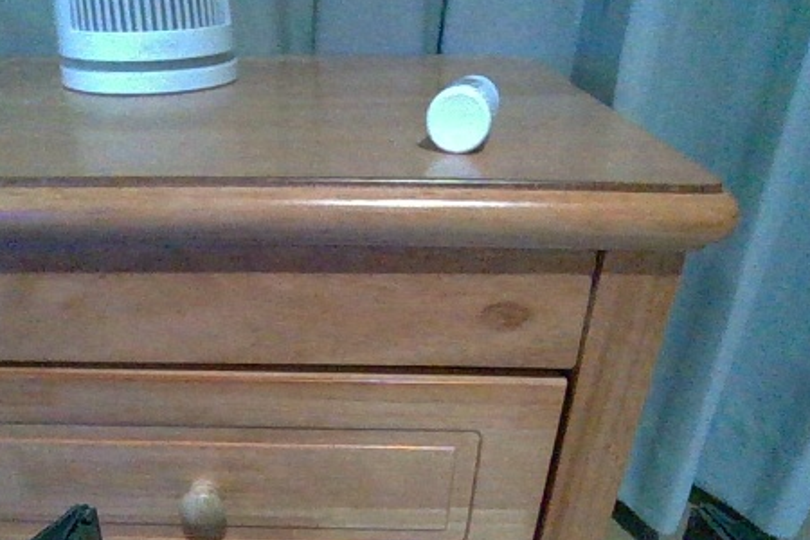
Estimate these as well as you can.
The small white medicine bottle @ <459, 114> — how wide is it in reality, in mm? 32 mm
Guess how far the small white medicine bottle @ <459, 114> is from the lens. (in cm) 33 cm
